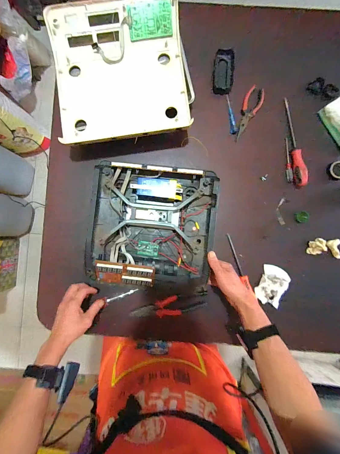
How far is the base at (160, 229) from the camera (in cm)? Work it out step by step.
Opposite edges: (163, 165), (147, 290)
Physical size across the view ~ 32.9 cm
Size in the image = sqrt((163 - 147)**2 + (290 - 165)**2) = 126 px
Focal length ~ 220 px
Distance from the camera = focal length * physical size / size in the image = 220 * 32.9 / 126 = 57.4 cm
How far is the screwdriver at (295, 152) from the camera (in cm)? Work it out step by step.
Opposite edges: (286, 98), (297, 187)
Physical size across the view ~ 24.3 cm
Size in the image = sqrt((297 - 286)**2 + (187 - 98)**2) = 90 px
Distance from the camera = focal length * physical size / size in the image = 220 * 24.3 / 90 = 59.4 cm
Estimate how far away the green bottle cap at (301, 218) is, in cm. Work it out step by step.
Opposite edges: (294, 217), (309, 217)
Physical size across the view ~ 4.0 cm
Size in the image = 309 - 294 = 15 px
Distance from the camera = focal length * physical size / size in the image = 220 * 4.0 / 15 = 58.7 cm
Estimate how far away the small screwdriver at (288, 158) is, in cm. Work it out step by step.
Opposite edges: (285, 138), (291, 183)
Physical size across the view ~ 12.5 cm
Size in the image = sqrt((291 - 285)**2 + (183 - 138)**2) = 45 px
Distance from the camera = focal length * physical size / size in the image = 220 * 12.5 / 45 = 61.1 cm
